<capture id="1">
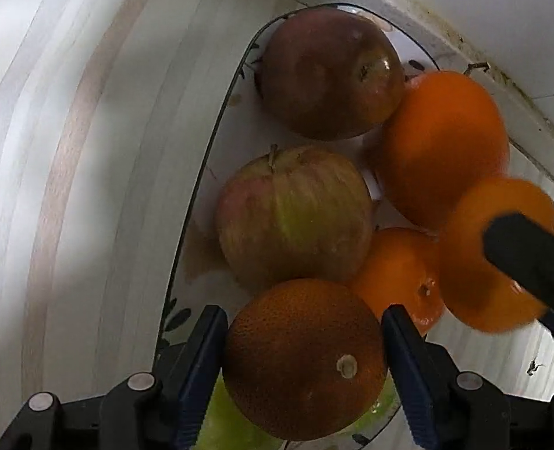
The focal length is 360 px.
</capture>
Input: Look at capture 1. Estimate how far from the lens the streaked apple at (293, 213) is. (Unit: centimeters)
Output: 12.2 centimetres
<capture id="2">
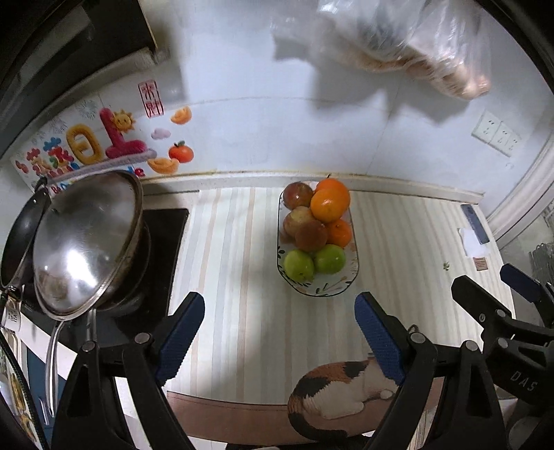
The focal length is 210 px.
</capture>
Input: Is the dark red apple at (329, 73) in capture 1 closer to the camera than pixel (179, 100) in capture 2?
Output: Yep
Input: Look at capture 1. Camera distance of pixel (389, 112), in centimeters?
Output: 15.1 centimetres
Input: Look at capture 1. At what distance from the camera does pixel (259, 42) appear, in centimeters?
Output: 15.1 centimetres
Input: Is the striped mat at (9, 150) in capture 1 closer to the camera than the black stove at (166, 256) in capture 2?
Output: Yep
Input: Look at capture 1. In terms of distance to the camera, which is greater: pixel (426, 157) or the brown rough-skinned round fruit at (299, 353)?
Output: Pixel (426, 157)
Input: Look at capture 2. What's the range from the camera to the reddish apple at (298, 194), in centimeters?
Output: 42.8 centimetres
